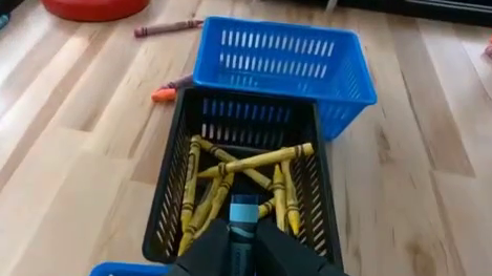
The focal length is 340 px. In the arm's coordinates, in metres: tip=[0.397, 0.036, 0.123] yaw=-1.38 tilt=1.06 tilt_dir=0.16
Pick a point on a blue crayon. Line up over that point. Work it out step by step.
Blue crayon: pixel (238, 264)
Going straight down, the gripper lands at: (243, 238)
Error right in the picture ≈ -0.003 m
Error up in the picture ≈ -0.015 m
Picture right, in the arm's axes = (cos(yaw), sin(yaw)) = (cos(-1.38), sin(-1.38)) = (0.190, -0.982)
Picture up, in the arm's axes = (-sin(yaw), cos(yaw)) = (0.982, 0.190)
Move = error right · picture right + error up · picture up = -0.003 · (0.190, -0.982) + (-0.015) · (0.982, 0.190) = (-0.015, 0.000) m
New position = tip + move = (0.397, 0.036) + (-0.015, 0.000) = (0.382, 0.036) m
Length of the move = √((-0.015)² + 0.000²) = 0.015 m
Lined up before moving (within 0.02 m)? 0.015 < 0.02, so yes
